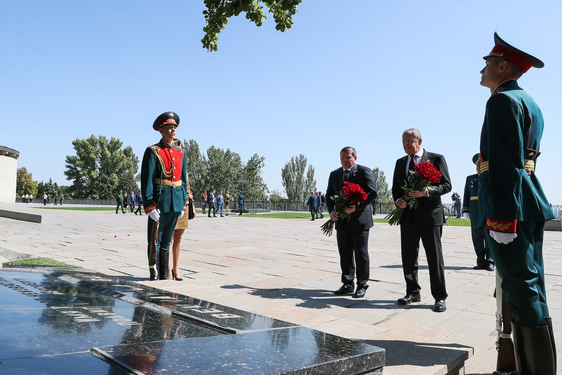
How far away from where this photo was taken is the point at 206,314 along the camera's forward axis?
107 inches

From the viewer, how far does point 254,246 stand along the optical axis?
9422mm

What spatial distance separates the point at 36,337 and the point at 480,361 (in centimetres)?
266

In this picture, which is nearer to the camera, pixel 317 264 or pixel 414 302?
pixel 414 302

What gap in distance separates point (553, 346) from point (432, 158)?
7.89 ft

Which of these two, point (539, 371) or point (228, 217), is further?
point (228, 217)

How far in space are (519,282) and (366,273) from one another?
8.31 feet

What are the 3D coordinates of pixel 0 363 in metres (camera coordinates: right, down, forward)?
(-1.11, 0.69, 1.64)

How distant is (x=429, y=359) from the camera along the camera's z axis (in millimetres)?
2434

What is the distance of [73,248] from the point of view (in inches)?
339

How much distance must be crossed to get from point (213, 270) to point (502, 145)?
4.77 metres

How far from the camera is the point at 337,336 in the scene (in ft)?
7.61

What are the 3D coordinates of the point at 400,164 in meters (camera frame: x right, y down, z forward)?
(1.30, -0.25, 4.54)

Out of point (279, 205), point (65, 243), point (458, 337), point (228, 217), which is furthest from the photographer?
point (279, 205)

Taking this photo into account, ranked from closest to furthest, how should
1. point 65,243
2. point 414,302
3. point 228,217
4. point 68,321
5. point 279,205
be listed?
point 68,321, point 414,302, point 65,243, point 228,217, point 279,205

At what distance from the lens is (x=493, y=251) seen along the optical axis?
7.89 ft

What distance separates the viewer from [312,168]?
63344 millimetres

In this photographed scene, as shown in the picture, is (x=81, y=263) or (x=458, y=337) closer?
(x=458, y=337)

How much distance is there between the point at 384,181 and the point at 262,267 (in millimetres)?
65098

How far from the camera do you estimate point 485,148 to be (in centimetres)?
255

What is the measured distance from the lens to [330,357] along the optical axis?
6.45ft

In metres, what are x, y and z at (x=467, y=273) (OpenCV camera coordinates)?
(2.84, 1.31, 6.34)

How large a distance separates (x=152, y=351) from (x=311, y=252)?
6935 millimetres
